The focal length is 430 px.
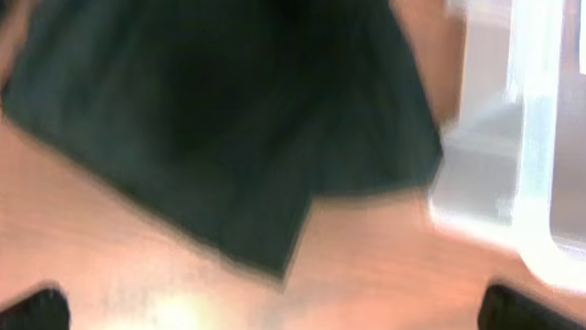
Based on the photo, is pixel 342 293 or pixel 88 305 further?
pixel 342 293

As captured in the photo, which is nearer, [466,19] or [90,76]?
[90,76]

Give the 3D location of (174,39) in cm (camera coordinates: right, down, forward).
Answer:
(-7.4, -7.8, 26.1)

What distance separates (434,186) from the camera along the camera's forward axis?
1.089 feet

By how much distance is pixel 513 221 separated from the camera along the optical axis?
20.7cm

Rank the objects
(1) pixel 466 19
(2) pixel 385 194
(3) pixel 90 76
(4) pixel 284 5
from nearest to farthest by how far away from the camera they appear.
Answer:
(3) pixel 90 76 < (4) pixel 284 5 < (2) pixel 385 194 < (1) pixel 466 19

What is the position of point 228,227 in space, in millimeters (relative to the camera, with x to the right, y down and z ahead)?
(-42, 40, 276)

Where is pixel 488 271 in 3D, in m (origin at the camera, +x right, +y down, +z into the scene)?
(0.146, 0.079, 0.334)

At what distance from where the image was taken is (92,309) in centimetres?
28.2

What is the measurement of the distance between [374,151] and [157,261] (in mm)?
165

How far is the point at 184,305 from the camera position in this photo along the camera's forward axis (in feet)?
0.959

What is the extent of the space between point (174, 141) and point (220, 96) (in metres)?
0.040

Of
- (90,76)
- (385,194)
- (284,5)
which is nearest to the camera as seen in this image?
(90,76)

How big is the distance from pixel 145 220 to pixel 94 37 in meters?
0.124

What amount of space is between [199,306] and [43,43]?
0.198 meters

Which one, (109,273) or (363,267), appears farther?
(363,267)

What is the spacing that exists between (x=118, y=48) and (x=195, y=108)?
5.9 cm

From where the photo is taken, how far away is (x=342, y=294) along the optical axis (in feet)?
1.026

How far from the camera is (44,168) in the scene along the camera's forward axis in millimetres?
281

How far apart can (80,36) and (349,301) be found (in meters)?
0.252

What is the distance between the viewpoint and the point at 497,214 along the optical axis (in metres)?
0.267

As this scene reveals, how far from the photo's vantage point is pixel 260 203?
0.277 metres

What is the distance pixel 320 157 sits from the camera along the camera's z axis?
283 mm
